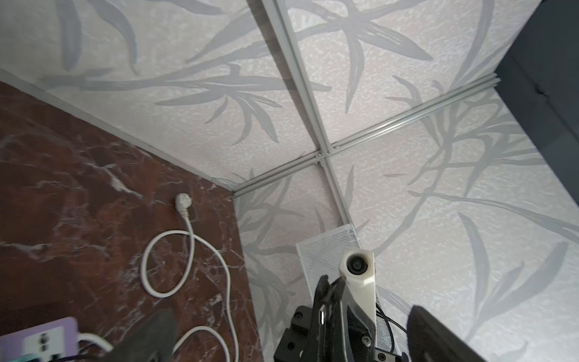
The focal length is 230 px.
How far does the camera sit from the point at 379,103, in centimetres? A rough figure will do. It's 72 cm away.
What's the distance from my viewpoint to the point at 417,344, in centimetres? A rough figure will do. Roughly 8 cm from the viewpoint.
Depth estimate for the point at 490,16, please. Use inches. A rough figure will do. About 22 in.
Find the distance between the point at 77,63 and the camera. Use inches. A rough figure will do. I'd say 15 in.
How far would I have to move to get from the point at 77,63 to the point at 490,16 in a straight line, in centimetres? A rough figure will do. 84 cm
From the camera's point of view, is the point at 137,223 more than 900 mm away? nope
